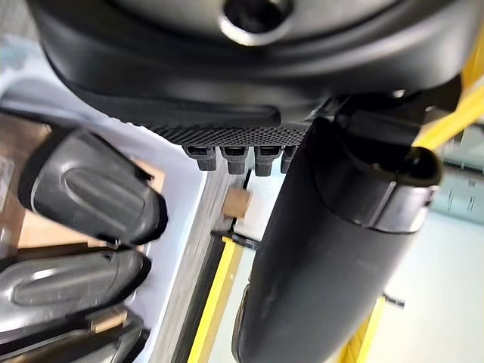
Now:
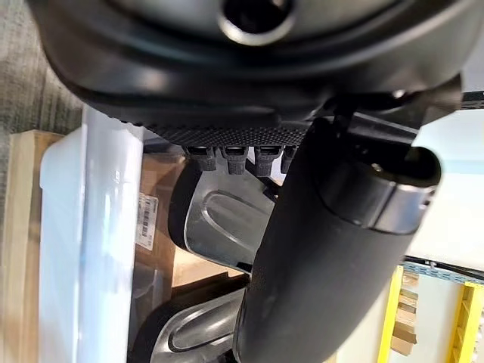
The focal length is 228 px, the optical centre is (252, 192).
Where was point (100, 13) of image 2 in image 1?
on the gripper
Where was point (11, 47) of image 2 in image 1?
out of view
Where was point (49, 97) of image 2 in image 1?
out of view
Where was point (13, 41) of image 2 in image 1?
out of view
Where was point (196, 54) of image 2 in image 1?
on the gripper
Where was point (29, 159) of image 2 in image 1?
out of view
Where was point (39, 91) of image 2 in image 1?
out of view
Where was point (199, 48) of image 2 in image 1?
on the gripper
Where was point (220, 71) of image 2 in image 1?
on the gripper
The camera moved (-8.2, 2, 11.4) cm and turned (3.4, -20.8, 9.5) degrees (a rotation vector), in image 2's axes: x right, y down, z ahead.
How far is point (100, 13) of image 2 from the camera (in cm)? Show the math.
Match in image 1: it moves with the camera, so can't triangulate
Depth by eye ≈ 3.9 cm
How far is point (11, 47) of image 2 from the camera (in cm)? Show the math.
Match in image 1: out of view, so can't triangulate
Depth by eye ≈ 41.2 cm
